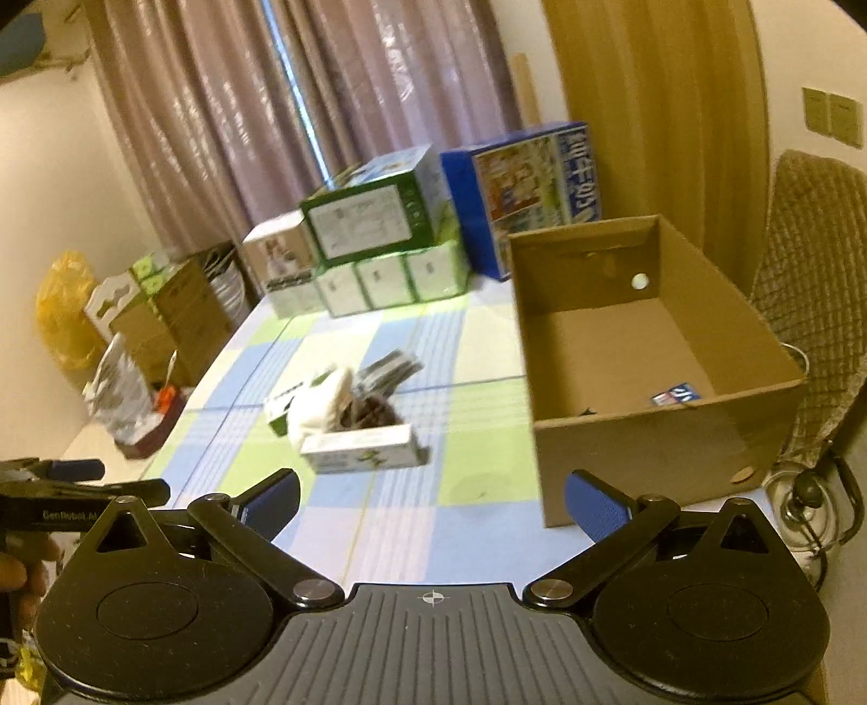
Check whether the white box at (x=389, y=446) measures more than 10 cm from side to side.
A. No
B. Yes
A

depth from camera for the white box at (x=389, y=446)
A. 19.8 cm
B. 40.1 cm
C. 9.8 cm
B

